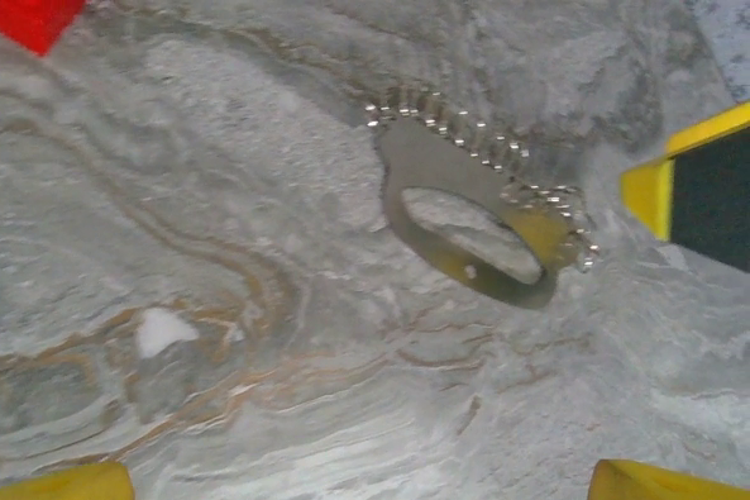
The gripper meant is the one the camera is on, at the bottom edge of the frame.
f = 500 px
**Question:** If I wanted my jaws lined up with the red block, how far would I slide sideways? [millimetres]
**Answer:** 119 millimetres to the left.

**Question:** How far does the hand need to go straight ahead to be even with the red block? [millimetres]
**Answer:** 137 millimetres.

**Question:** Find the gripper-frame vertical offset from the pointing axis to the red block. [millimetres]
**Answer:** 87 millimetres up.

